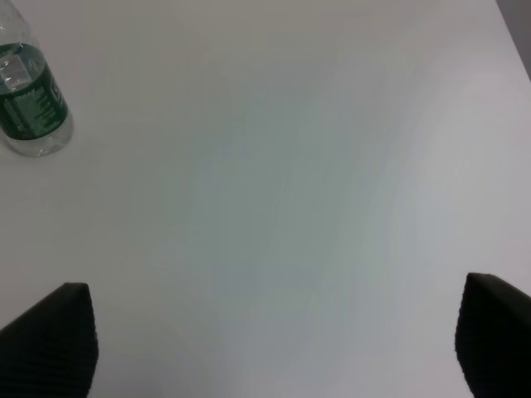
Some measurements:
Sideways adjustment for the bottle in centimeters?
Left 16.3 centimeters.
Along the gripper's pointing direction, how far is the fingertip plane from the bottle in centimeters?
About 25.2 centimeters.
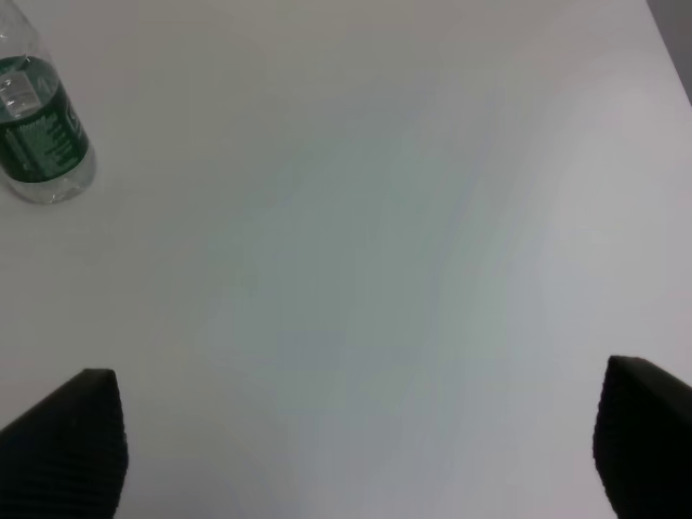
Sideways adjustment for the bottle in centimeters?
Left 16.4 centimeters.
Along the gripper's pointing direction, how far is the fingertip plane from the bottle in centimeters?
About 25.5 centimeters.
